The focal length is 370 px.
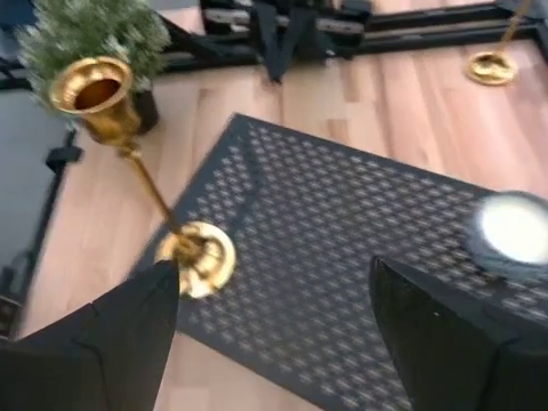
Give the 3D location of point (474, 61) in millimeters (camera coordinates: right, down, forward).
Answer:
(300, -217, 583)

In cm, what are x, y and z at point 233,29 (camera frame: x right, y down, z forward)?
(-4.8, -20.6, 43.1)

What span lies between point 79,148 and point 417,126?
508 mm

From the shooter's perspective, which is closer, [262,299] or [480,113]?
[262,299]

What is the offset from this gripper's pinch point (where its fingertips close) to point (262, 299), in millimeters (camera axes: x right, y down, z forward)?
(-11, 55, 183)

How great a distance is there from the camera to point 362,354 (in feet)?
0.886

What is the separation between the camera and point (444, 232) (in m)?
0.313

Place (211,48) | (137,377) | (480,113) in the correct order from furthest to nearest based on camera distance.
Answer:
(211,48)
(480,113)
(137,377)

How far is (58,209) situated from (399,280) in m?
0.541

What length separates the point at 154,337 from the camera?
0.075 meters

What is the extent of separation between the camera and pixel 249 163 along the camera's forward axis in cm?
35.9

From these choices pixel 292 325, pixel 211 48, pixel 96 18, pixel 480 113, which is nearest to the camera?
pixel 292 325

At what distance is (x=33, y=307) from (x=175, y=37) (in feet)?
1.451

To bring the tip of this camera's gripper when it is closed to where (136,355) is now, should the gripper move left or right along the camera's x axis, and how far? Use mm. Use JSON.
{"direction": "left", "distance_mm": 26}

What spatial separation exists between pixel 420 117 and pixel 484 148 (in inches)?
3.66

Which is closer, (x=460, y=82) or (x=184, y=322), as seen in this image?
(x=184, y=322)

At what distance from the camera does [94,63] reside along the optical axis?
0.153 m

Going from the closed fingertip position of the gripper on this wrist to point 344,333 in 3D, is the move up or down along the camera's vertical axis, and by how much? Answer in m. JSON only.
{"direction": "down", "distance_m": 0.076}

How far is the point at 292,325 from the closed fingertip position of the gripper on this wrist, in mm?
187

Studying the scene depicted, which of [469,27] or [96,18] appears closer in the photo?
[96,18]

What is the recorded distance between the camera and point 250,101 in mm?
588

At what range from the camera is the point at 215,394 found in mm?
382

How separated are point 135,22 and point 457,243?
419 millimetres

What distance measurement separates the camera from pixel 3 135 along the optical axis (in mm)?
1767

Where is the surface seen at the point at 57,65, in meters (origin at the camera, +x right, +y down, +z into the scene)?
(-0.251, -0.162, 0.407)

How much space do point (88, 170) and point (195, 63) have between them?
10.01 inches

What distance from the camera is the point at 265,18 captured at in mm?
388
